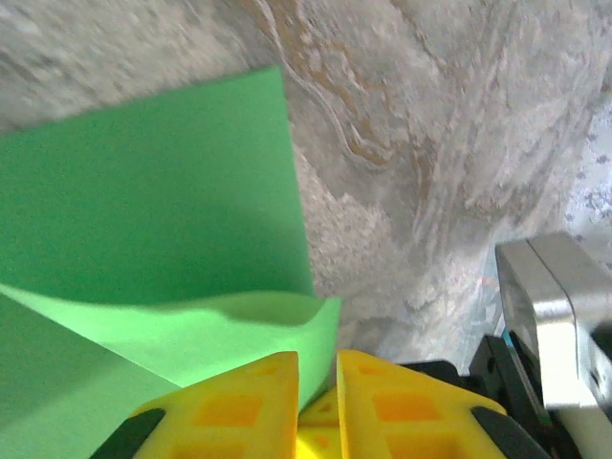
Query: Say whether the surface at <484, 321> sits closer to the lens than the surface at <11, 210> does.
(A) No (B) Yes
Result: (A)
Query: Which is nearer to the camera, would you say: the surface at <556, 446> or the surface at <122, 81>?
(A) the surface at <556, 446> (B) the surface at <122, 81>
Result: (B)
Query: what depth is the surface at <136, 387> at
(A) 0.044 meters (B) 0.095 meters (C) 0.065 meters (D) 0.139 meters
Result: (B)
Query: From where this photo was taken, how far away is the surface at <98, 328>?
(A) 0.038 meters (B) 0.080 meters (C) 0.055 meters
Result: (B)
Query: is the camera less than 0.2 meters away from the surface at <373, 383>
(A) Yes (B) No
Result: (A)
